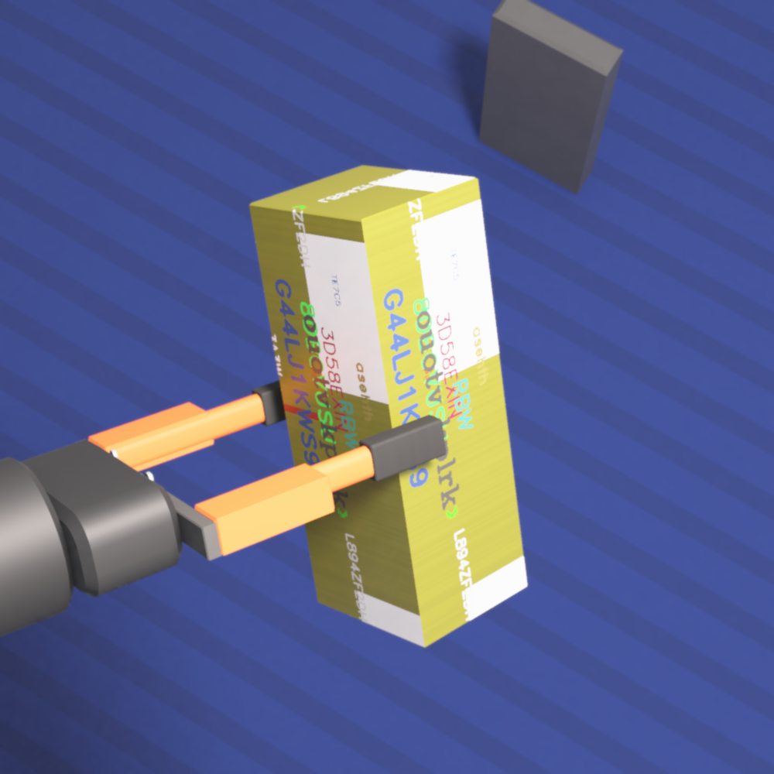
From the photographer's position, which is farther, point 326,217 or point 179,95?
point 179,95

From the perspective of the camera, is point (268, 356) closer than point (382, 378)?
No

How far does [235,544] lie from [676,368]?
113.7 cm

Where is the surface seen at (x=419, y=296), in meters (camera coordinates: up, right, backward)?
(0.037, 0.013, -0.647)

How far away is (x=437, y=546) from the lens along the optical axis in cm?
68.0

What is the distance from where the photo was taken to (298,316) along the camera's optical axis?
672mm

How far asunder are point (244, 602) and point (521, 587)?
35.85 inches

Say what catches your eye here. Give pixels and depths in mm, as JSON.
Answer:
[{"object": "box", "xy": [385, 363], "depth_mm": 641}]

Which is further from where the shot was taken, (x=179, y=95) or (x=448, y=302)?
(x=179, y=95)

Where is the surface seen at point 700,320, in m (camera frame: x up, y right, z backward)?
(0.070, 0.331, -1.690)

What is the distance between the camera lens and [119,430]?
0.690 m

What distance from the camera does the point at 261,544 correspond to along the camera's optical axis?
5.311 feet

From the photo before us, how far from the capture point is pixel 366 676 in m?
1.576

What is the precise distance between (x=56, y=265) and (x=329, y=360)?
1.106m

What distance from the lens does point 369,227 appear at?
2.043 feet

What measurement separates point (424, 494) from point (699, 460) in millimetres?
1021

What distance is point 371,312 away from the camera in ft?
2.079

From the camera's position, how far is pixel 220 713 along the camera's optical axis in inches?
61.68
